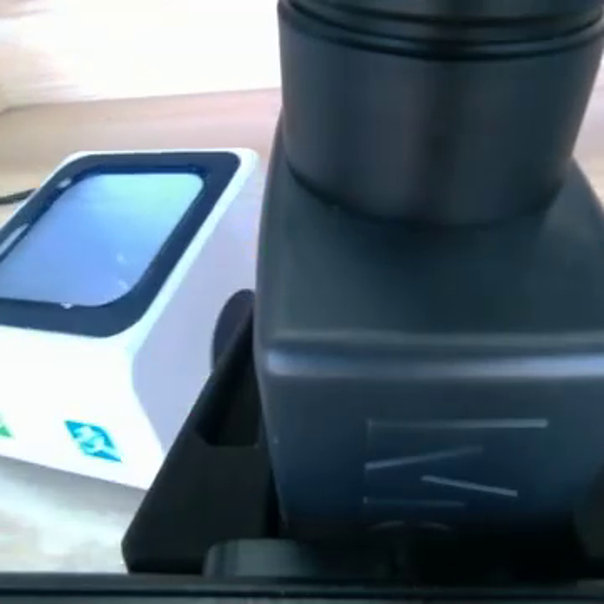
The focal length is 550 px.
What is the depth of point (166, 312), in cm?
15.9
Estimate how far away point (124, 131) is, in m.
0.440
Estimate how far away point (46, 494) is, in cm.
17.9
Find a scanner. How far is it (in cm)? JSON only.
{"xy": [88, 311], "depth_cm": 15.5}
